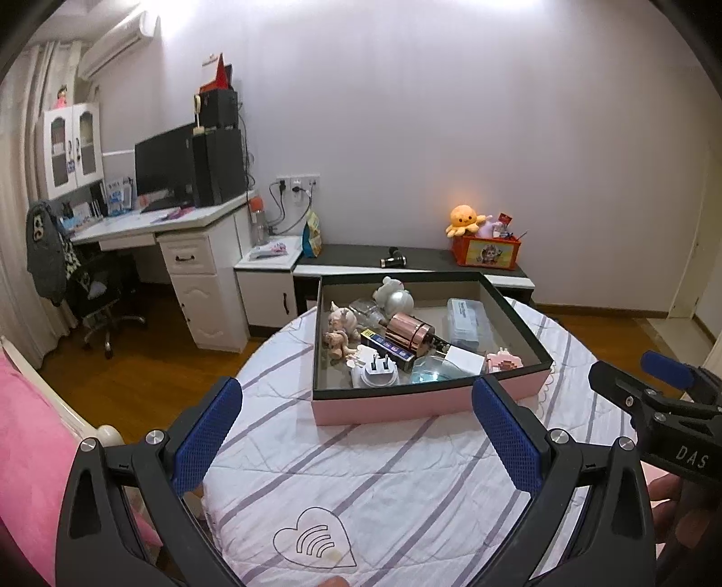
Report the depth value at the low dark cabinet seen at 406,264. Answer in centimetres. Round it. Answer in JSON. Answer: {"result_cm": 132}
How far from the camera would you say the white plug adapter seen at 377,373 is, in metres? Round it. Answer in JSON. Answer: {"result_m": 0.27}
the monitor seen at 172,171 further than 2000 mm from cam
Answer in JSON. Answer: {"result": false}
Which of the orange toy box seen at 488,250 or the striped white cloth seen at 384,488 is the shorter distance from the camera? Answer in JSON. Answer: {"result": "striped white cloth"}
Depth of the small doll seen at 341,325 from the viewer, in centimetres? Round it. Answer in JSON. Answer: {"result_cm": 36}
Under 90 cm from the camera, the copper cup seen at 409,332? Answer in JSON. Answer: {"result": true}
